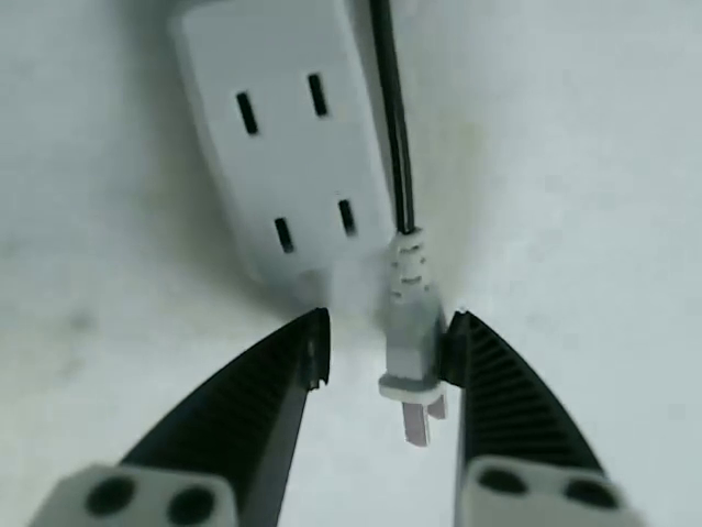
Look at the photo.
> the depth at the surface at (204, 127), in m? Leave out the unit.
0.098
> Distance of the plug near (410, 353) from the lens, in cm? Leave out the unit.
12.0
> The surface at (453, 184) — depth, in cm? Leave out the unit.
11.9
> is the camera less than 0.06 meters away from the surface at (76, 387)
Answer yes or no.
No
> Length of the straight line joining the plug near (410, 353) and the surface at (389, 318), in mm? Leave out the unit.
10
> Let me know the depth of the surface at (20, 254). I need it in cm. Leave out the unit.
10.6
